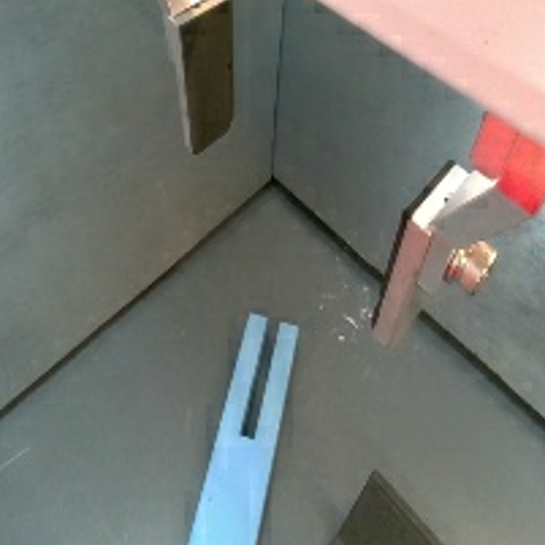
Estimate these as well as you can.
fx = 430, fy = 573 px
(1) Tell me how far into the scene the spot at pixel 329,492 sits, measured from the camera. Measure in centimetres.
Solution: about 27.8 cm
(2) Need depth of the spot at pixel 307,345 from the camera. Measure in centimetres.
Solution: about 33.4 cm
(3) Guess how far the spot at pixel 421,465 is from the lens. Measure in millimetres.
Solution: about 289 mm
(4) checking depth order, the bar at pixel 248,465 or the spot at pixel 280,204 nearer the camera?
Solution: the bar at pixel 248,465
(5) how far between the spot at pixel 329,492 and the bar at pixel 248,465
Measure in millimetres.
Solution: about 57 mm
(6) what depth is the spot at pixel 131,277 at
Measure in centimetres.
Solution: about 34.2 cm
